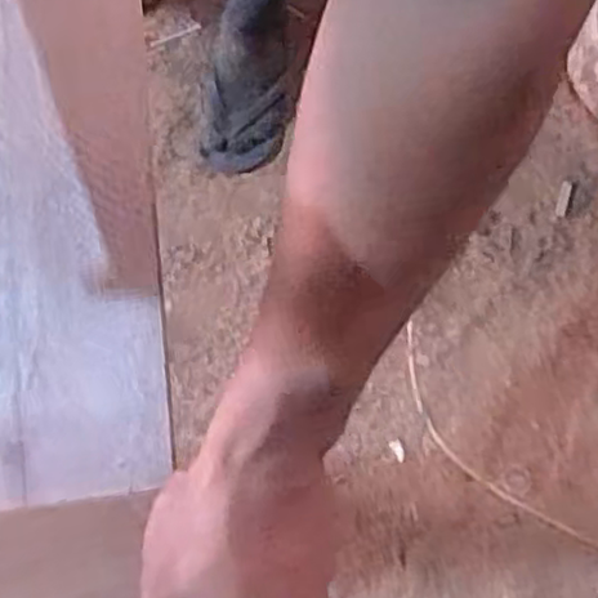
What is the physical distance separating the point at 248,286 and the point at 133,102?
0.78 meters

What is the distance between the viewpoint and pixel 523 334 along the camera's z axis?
4.019ft

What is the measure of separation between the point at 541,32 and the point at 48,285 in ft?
0.93

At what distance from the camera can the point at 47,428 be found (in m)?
0.45

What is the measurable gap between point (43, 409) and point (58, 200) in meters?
0.11

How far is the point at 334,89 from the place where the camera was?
0.33 meters

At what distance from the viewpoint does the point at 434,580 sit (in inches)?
47.34

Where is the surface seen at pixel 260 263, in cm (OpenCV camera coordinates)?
(-5.4, -5.4, 124.0)

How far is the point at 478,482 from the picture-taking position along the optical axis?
3.967 feet

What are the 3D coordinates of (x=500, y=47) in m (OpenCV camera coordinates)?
(0.069, -0.086, 0.286)

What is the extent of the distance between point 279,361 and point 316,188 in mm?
77

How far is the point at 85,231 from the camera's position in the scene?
0.45 meters

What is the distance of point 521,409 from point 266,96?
567 mm

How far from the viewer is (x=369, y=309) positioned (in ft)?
1.17

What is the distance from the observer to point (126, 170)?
0.46m

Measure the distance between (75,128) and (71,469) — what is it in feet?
0.57

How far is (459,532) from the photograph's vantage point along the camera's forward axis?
1207 millimetres

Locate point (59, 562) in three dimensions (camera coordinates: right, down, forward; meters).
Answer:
(-0.115, 0.124, 0.443)
